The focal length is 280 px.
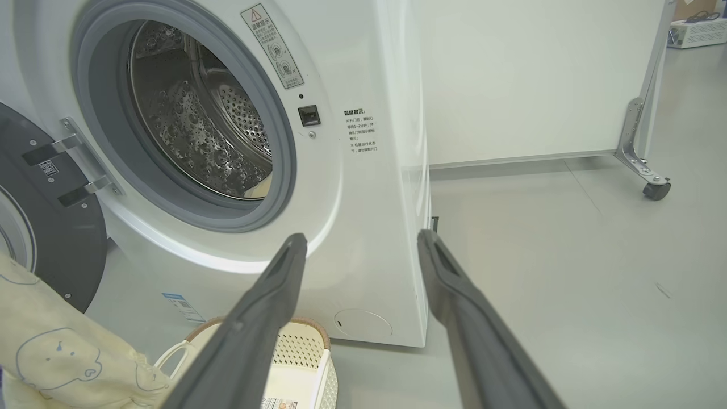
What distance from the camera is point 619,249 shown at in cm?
61.3

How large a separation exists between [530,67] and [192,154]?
2.720ft

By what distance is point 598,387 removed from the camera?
413 mm

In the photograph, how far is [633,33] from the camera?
0.631m

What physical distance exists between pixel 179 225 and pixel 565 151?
1.011m

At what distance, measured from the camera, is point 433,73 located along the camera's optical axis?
0.752m

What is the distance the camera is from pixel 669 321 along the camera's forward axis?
463mm

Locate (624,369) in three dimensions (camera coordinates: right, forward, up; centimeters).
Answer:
(42.2, 42.4, -27.3)

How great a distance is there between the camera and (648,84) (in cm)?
68.8

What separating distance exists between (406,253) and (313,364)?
312 millimetres

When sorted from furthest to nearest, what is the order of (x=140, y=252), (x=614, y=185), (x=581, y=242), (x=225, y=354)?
(x=614, y=185)
(x=581, y=242)
(x=140, y=252)
(x=225, y=354)

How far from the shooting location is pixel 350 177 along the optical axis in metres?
0.323

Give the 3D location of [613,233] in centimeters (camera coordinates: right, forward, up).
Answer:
(60.3, 65.1, -7.9)

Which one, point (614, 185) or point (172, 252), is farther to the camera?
point (614, 185)

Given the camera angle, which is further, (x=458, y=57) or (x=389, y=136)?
(x=458, y=57)

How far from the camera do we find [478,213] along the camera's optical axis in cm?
81.5

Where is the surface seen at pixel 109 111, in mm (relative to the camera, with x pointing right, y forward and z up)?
(-383, 407, 136)

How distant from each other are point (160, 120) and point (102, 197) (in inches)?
6.56

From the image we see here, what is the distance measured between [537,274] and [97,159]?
863mm

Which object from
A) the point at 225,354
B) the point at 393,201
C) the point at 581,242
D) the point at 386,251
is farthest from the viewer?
the point at 581,242

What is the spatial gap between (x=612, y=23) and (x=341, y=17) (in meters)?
0.769

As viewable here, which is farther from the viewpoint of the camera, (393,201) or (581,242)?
(581,242)

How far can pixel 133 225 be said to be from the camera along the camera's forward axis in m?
0.483
